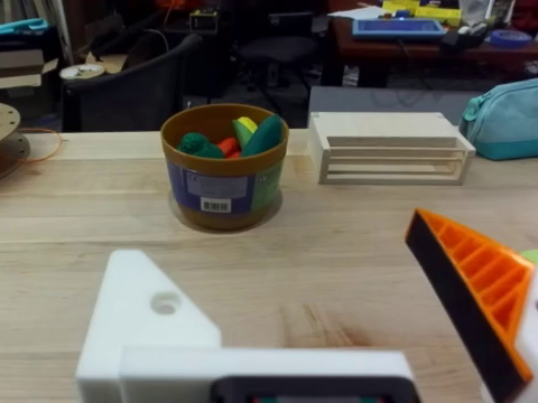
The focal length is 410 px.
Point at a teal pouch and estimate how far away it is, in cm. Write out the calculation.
Pixel: (520, 119)
Edge pixels: (517, 83), (525, 157)
Span in the image = √((525 - 517)² + (157 - 83)²) = 74 px
Actual span ≈ 10.1 cm
Distance = focal length · actual span / span in the image = 410 · 10.1 / 74 = 56.0 cm
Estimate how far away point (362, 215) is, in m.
0.477
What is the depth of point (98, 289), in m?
0.392
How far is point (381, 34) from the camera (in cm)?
140.0
